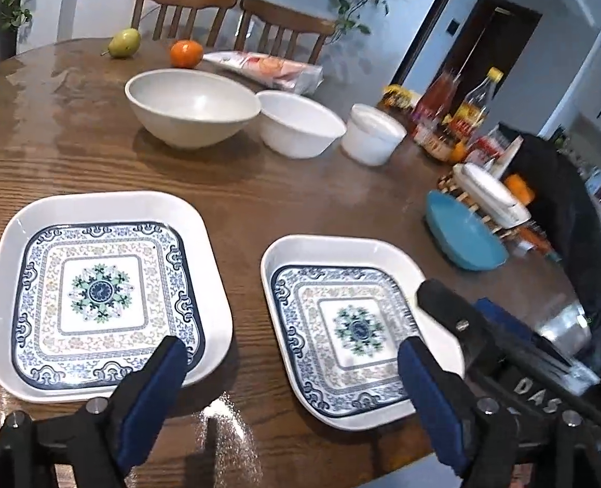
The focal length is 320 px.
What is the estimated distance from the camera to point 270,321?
0.205m

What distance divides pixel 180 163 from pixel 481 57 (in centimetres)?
381.6

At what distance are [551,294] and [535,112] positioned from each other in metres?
2.629

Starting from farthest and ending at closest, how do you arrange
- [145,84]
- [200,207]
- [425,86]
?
1. [425,86]
2. [145,84]
3. [200,207]

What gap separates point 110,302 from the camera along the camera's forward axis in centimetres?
16.4

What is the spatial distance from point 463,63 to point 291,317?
4.051 meters

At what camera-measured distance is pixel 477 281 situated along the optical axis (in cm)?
34.4

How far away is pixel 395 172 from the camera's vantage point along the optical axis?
1.528 ft

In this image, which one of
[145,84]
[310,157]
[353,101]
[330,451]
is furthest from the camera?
[353,101]

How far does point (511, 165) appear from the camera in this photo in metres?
0.644

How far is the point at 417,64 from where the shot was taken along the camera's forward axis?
10.004ft

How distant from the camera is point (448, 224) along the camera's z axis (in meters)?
0.395

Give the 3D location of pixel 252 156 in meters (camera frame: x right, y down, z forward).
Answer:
(-0.053, -0.097, 0.341)

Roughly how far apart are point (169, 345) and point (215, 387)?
0.244ft

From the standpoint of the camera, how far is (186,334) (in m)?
0.172

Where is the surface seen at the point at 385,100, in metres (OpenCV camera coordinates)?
(0.233, -0.394, 0.785)

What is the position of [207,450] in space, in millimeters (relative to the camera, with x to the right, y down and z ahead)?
(-48, 105, 132)

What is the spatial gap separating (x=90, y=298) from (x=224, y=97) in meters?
0.271

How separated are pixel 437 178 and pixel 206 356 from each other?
0.512 metres

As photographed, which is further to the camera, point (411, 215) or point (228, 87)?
point (411, 215)

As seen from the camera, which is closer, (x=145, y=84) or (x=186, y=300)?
(x=186, y=300)

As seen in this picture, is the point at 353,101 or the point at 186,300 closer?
the point at 186,300

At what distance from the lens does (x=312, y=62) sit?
129.6cm
